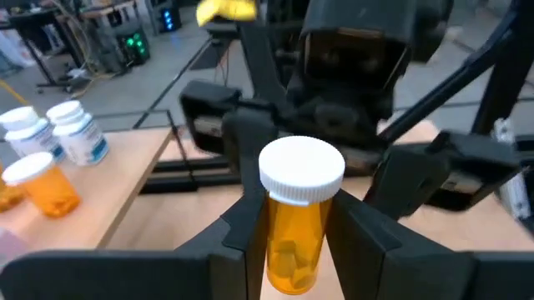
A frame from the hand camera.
Which of the two gets the smaller horizontal pixel coordinate, the white-capped bottle at [77, 130] or the small orange medicine bottle at [301, 162]?
(a) the white-capped bottle
(b) the small orange medicine bottle
=> a
Which of the small orange medicine bottle at [301, 162] or the white-capped bottle at [77, 130] does not have the other one to its left, from the camera's view?
(a) the small orange medicine bottle
(b) the white-capped bottle
=> b
